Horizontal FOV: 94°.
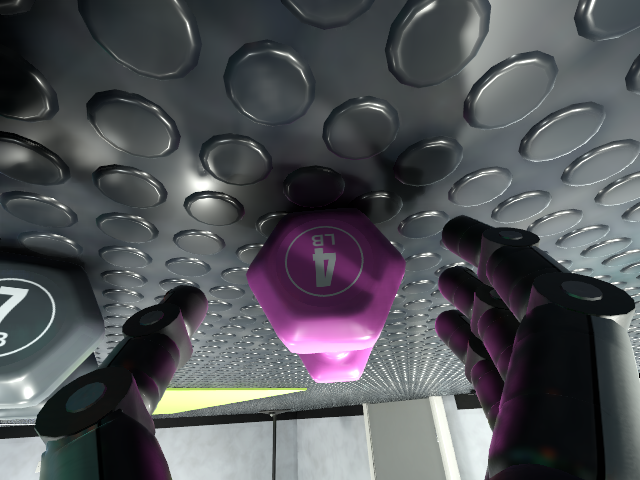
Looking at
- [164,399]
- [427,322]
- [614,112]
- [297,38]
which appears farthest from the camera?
[164,399]

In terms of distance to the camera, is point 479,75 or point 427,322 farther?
point 427,322

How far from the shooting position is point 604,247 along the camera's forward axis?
20.1 cm

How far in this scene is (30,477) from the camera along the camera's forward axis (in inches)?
109.42

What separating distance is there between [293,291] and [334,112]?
0.220 ft

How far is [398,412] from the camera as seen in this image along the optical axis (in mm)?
2580

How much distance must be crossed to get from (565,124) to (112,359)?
173 millimetres

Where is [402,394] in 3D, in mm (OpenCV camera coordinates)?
(495, 927, 1795)

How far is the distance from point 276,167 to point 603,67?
113 millimetres

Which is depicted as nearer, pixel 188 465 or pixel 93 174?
pixel 93 174

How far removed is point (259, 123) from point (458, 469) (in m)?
2.836

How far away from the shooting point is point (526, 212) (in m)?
0.159

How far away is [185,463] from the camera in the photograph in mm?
3382

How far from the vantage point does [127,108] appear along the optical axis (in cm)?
9.4

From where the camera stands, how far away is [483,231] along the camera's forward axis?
105 mm

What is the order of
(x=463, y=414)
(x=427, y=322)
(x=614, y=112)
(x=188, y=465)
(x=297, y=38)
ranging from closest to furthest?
(x=297, y=38)
(x=614, y=112)
(x=427, y=322)
(x=463, y=414)
(x=188, y=465)

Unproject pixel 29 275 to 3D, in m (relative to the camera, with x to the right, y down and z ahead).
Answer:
(-0.151, 0.018, 0.156)

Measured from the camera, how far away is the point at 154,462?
0.066 m

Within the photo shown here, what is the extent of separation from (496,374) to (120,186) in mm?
161

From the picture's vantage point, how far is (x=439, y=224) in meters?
0.164

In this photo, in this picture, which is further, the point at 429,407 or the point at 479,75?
the point at 429,407

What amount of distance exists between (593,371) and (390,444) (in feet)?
10.257

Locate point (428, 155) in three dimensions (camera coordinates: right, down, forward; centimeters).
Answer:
(4.3, -3.4, 11.9)
